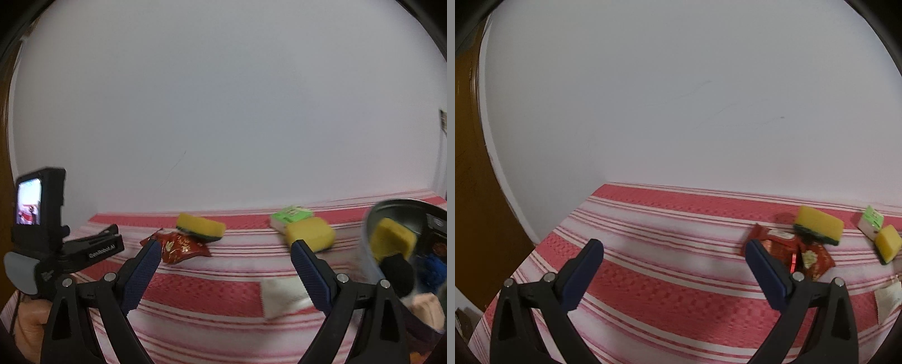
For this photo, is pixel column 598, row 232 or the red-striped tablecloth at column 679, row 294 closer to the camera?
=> red-striped tablecloth at column 679, row 294
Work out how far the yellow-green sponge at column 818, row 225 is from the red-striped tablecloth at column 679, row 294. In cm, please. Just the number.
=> 17.0
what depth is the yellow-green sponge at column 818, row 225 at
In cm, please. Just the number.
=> 14.1
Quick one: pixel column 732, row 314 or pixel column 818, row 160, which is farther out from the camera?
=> pixel column 818, row 160
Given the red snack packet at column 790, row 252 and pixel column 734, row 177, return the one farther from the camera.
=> pixel column 734, row 177
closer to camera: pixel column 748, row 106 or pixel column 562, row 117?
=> pixel column 748, row 106
